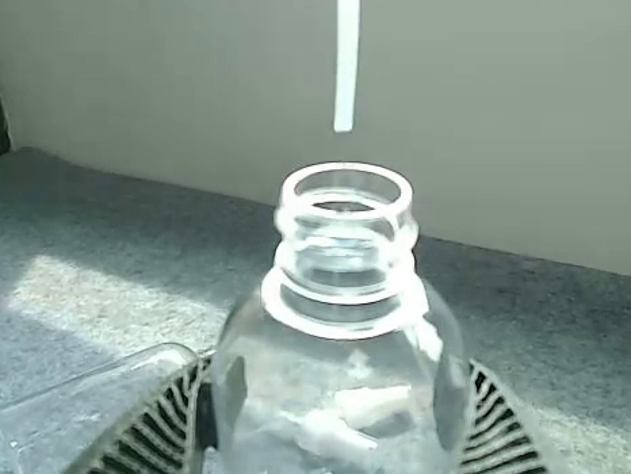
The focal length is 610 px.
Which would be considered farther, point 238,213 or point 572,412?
point 238,213

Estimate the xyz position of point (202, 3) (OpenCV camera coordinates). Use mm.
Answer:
(-97, -201, 532)

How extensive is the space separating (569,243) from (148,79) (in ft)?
1.345

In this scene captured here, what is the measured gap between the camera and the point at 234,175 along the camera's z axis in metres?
0.590

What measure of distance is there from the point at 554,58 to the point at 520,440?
376mm

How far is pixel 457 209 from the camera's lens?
490mm

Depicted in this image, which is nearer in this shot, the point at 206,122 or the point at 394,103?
the point at 394,103

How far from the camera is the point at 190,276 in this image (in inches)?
18.10

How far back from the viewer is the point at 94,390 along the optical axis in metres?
0.343

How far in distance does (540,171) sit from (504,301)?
4.04 inches

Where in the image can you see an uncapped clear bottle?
(336, 344)

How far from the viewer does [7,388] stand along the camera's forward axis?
0.347 meters

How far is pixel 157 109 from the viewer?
0.606 meters

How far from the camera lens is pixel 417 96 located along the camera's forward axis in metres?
0.470

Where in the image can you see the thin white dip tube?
(341, 18)

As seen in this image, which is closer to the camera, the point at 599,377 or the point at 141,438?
the point at 141,438

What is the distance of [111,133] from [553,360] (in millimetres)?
495

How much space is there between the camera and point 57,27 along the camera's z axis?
24.75 inches

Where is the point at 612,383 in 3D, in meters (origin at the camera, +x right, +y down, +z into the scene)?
(0.165, 0.081, 0.337)
